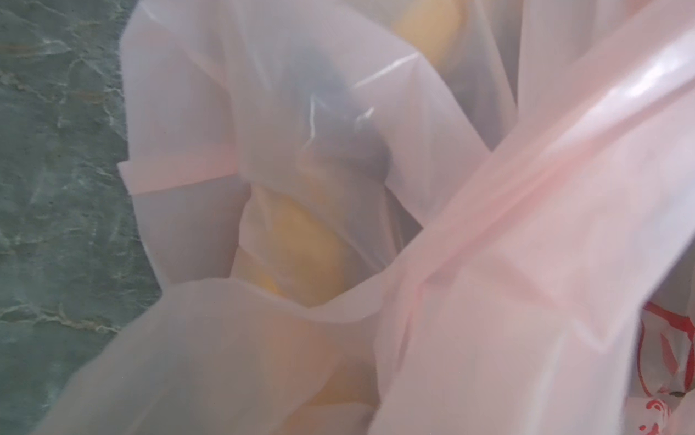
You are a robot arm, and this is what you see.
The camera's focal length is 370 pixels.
The actual distance between pixel (173,178) and pixel (34,251) is close to 4.3 cm.
The actual distance between pixel (96,270) and pixel (135,276) is close to 1.1 cm.
The actual distance between pixel (6,105) and pixel (9,417) is close to 8.6 cm.
